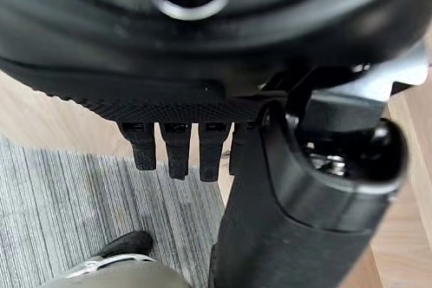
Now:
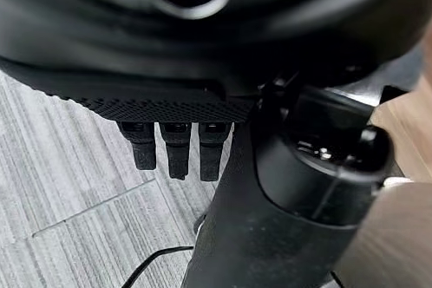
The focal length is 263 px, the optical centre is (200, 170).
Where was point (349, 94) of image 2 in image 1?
moved
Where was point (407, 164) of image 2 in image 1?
hidden
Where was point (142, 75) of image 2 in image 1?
on the gripper
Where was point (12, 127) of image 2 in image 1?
out of view
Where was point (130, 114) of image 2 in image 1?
on the gripper
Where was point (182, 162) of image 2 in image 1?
on the gripper
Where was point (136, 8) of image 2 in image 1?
on the gripper
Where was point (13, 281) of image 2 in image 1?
out of view
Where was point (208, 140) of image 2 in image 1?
on the gripper
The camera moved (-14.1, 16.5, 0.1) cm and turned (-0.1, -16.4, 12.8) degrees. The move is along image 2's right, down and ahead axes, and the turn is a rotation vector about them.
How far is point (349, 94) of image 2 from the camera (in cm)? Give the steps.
Same point in image 1: it moved, so can't triangulate
Depth by eye: about 5.8 cm
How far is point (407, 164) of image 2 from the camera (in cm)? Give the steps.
Same point in image 1: hidden, so can't triangulate
Depth by eye: about 59.9 cm
